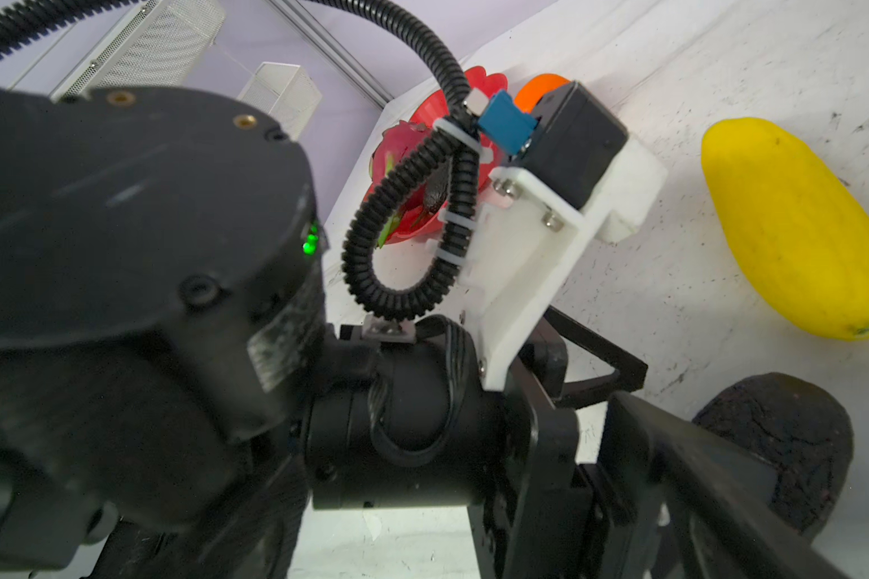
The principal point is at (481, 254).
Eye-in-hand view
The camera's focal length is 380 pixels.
**Question:** From the spot where the gripper fingertips meet, where is the yellow mango? I want three numbers in millimetres, along the camera axes x right, y down, z forward.
**Answer:** (143, -50, 68)

